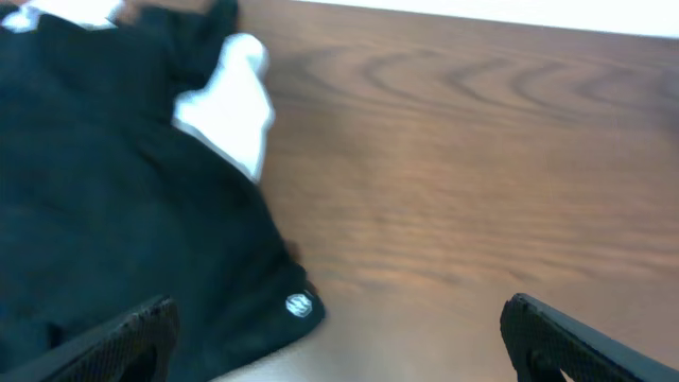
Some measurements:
[INFO] fingertip closer (the small white label at [298, 302] or the cloth at [231, 100]): The small white label
[INFO] the black garment at [135, 219] side-to-side offset from the jaws: Left by 16.1 cm
[INFO] sensor-to-black garment at [135, 219] distance: 26.6 cm
